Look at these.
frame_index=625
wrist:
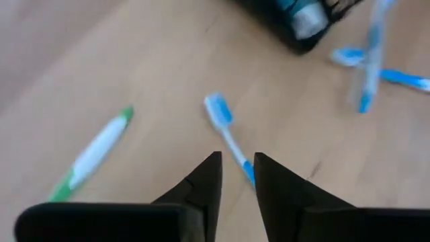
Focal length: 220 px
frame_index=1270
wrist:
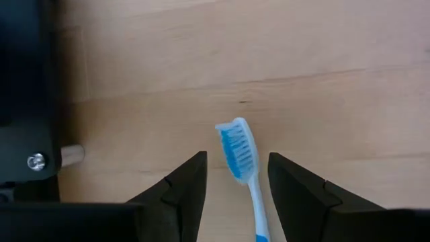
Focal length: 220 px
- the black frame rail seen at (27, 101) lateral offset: left: 4 inches
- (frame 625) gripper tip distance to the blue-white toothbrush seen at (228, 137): 3 inches
